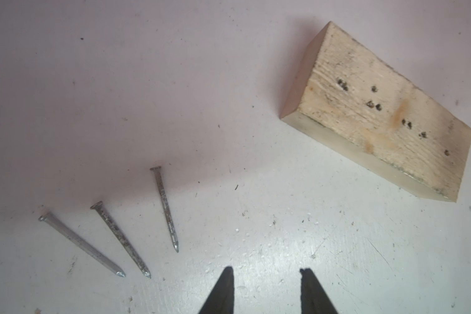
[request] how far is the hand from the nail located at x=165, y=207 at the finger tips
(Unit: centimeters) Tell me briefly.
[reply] The gap from the gripper tips to the nail located at x=165, y=207 is around 10.9 centimeters.
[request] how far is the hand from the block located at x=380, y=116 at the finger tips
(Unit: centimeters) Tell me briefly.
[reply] The gap from the gripper tips to the block located at x=380, y=116 is around 16.5 centimeters.
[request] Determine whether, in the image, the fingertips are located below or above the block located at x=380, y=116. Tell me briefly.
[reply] In the image, the fingertips are below the block located at x=380, y=116.
